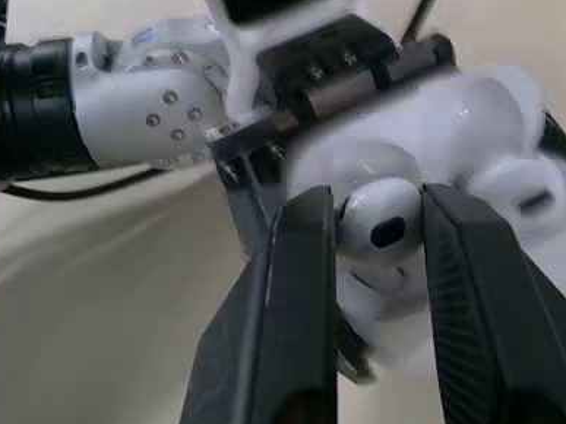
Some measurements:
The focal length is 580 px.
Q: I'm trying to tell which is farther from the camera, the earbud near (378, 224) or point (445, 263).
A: earbud near (378, 224)
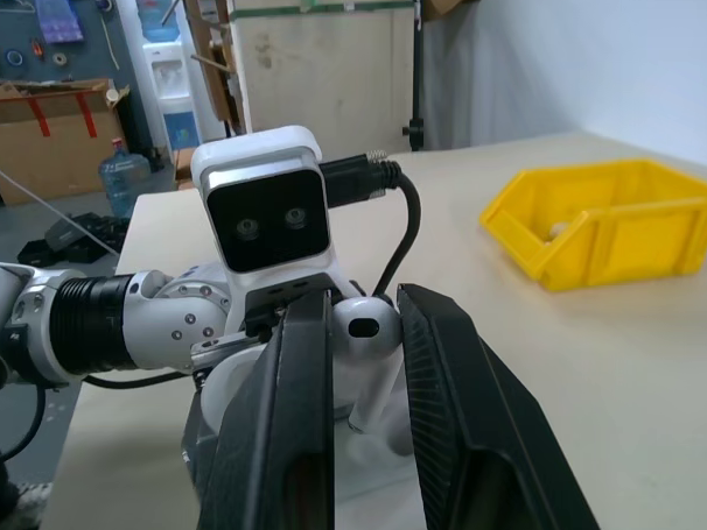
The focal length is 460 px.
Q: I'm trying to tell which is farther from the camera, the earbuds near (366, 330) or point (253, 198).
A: point (253, 198)
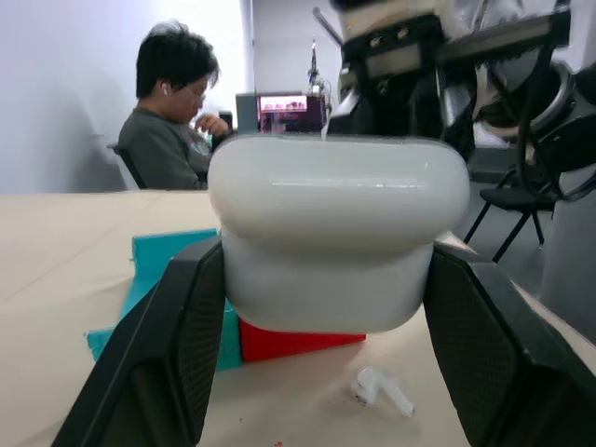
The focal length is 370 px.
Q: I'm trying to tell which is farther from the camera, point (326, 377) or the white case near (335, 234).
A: point (326, 377)
